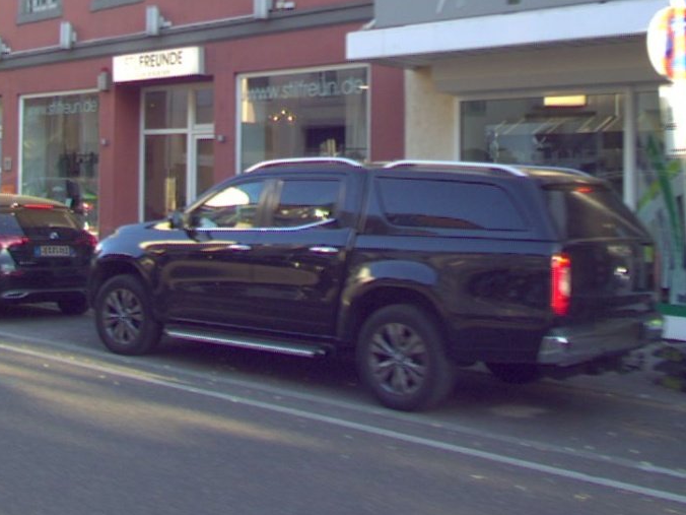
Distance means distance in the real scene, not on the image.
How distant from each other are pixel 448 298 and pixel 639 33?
3962 millimetres

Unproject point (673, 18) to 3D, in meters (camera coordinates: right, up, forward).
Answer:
(2.61, 1.84, 8.14)

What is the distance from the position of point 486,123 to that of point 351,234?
5073mm

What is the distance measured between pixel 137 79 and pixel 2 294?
540cm

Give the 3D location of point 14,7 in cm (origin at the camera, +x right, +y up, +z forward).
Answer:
(-603, 444, 1785)

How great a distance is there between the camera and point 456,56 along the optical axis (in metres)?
11.2

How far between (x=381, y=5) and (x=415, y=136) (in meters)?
1.66

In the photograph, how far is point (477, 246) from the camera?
6907mm

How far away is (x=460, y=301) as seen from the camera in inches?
275

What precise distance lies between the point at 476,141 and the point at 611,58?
7.49 ft

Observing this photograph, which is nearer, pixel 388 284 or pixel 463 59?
pixel 388 284

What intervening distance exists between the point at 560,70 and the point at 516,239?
4151 millimetres

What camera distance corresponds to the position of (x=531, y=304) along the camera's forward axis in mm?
6684

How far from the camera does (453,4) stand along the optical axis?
10377mm

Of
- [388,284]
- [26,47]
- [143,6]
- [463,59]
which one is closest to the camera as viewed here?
[388,284]

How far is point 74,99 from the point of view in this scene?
17276 millimetres

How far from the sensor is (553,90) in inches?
433

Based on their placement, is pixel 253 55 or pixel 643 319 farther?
pixel 253 55

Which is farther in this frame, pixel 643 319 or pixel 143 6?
pixel 143 6

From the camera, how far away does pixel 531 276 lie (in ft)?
21.9

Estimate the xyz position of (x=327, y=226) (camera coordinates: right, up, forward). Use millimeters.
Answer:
(-124, 238, 7845)

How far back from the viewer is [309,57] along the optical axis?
13261 millimetres

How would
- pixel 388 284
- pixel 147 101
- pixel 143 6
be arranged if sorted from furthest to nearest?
pixel 147 101, pixel 143 6, pixel 388 284
